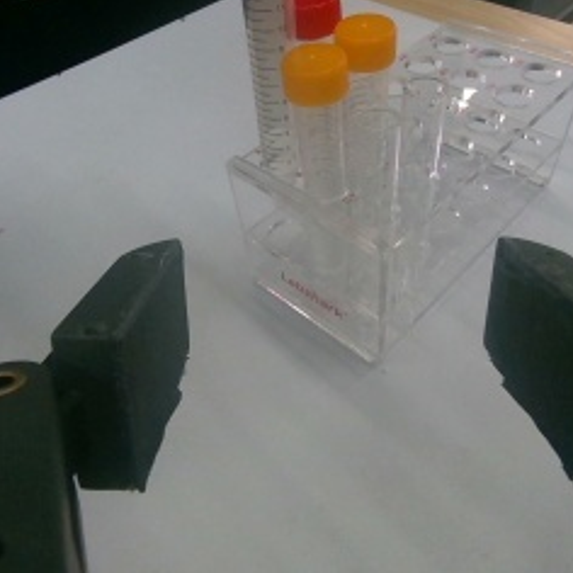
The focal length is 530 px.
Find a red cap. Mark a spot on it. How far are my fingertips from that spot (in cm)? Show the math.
Where the fingertips would meet: at (342, 312), depth ≈ 11.2 cm
Red cap: at (314, 27), depth ≈ 17.8 cm
Ahead = object depth − fingertip depth = 17.8 − 11.2 = 6.6 cm
Right of the fingertips ≈ -0.4 cm
Down from the fingertips ≈ -9.2 cm
Straight-line distance = √(ahead² + right² + down²) = √(6.6² + (-0.4)² + (-9.2)²) = 11.3 cm
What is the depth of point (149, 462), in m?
0.079
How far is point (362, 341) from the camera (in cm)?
22.2
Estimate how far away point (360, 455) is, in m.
0.203
